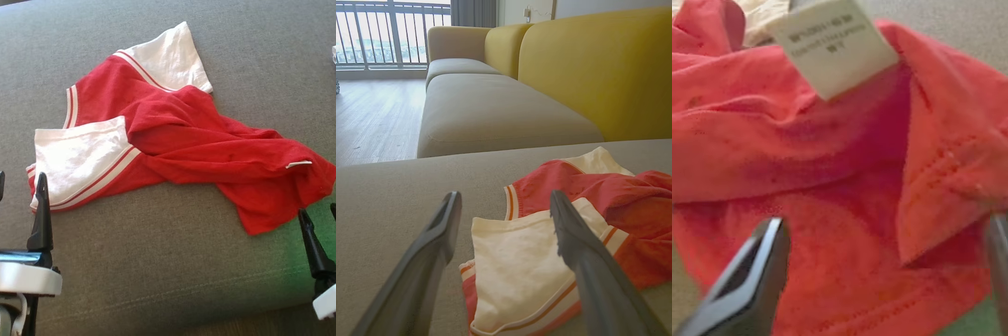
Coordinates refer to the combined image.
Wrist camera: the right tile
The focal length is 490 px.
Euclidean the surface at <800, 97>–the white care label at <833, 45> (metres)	0.037
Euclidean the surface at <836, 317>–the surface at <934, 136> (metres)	0.067
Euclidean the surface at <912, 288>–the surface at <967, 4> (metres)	0.174
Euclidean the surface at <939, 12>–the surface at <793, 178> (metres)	0.143
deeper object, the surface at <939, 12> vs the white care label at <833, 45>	surface at <939, 12>
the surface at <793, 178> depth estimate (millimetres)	180
